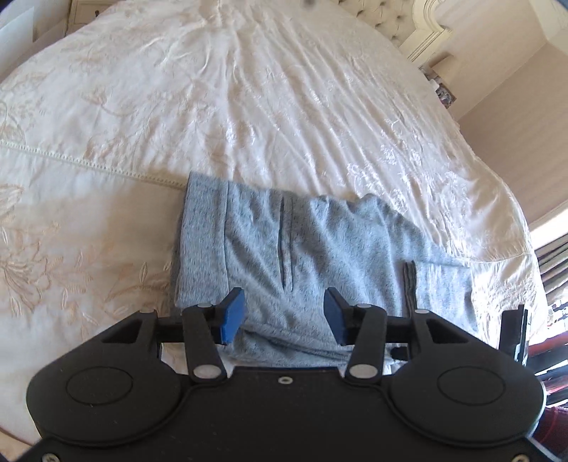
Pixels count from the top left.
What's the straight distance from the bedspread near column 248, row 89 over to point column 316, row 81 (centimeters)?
24.1 centimeters.
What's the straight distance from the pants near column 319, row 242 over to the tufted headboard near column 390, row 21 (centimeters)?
197.6 centimeters.
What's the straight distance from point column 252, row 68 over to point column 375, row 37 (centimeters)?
128.0 centimeters.
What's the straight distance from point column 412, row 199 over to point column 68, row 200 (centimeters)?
60.6 centimeters.
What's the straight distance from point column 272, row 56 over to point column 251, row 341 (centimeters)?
59.6 centimeters.
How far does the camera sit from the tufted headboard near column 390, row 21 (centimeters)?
134.0 centimeters.
